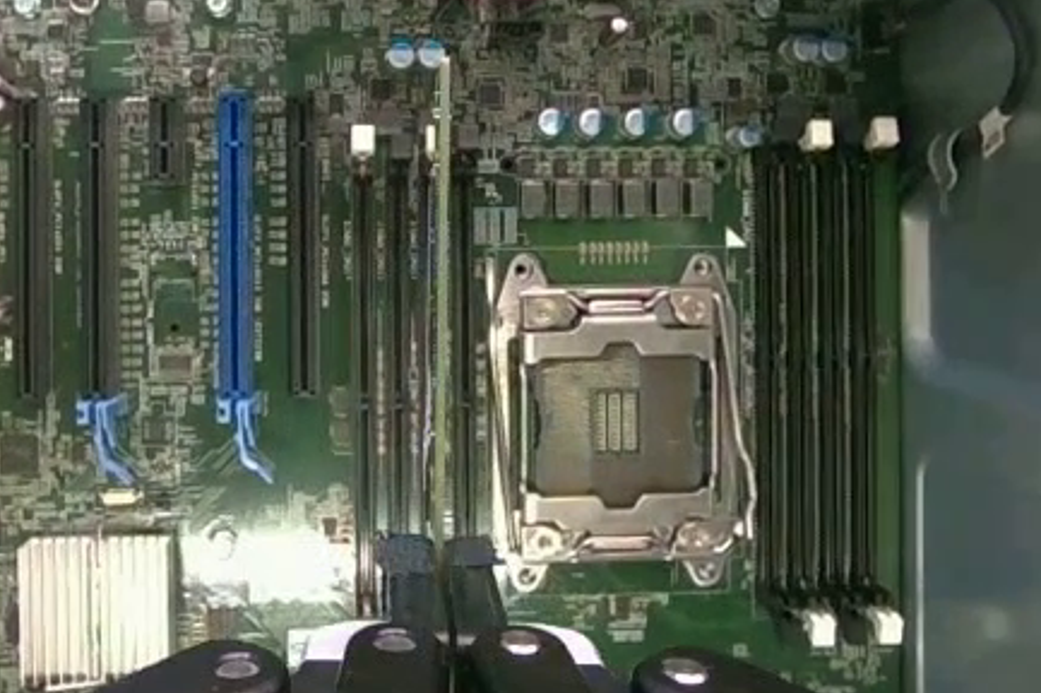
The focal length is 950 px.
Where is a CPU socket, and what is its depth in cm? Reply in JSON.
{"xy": [619, 431], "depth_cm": 29.0}
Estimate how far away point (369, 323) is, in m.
0.29
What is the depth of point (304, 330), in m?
0.29
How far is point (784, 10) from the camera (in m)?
0.30
